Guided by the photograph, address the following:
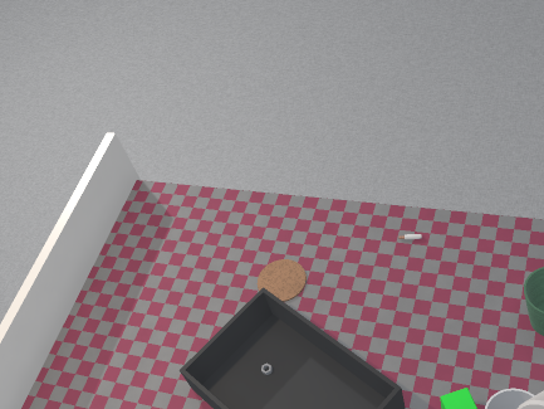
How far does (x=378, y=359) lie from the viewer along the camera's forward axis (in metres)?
1.222

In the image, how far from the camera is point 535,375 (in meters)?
1.146

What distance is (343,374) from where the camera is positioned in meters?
1.215

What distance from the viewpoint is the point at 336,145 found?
2438 millimetres

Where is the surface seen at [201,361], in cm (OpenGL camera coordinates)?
(-11.7, -26.2, -122.8)

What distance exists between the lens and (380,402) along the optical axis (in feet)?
3.842

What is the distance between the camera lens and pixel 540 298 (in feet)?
3.952

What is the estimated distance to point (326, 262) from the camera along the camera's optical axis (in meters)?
1.369

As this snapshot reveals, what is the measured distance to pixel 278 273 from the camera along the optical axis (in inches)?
53.99

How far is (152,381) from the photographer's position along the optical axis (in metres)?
1.289
